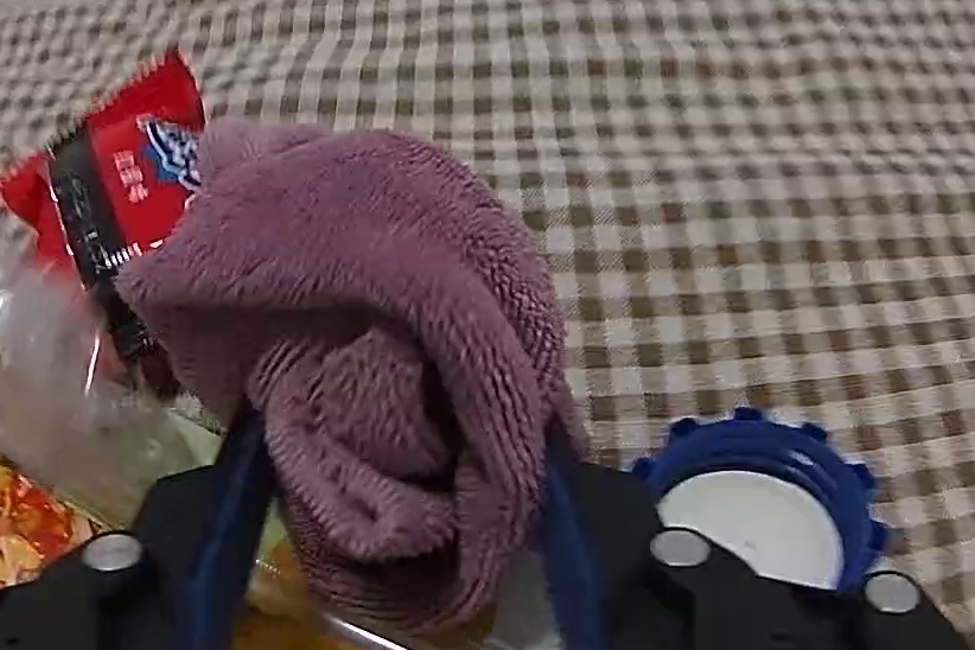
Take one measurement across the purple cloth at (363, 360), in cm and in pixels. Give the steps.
Physical span ≈ 5.1 cm
Opposite edges: (264, 426), (535, 247)
Span in pixels = √((535 - 264)² + (426 - 247)²) = 325 px
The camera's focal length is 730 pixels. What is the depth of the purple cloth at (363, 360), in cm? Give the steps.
Distance = focal length · physical span / span in pixels = 730 · 5.1 / 325 = 11.5 cm
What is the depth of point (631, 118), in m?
0.218
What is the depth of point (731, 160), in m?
0.199
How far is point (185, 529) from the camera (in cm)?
8.3
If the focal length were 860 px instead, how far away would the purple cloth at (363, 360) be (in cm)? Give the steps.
Distance = focal length · physical span / span in pixels = 860 · 5.1 / 325 = 13.5 cm
